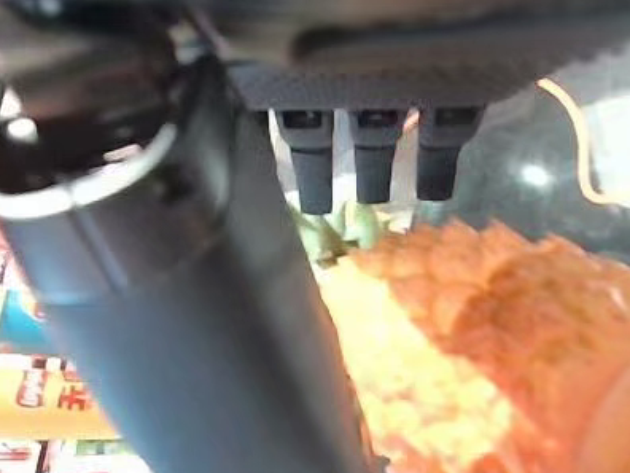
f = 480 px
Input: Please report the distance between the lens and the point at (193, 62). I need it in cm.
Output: I'd say 5.9cm.
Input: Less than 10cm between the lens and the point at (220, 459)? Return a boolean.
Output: True
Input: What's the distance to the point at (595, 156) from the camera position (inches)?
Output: About 8.4in from the camera.
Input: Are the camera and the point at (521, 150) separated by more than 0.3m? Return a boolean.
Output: False
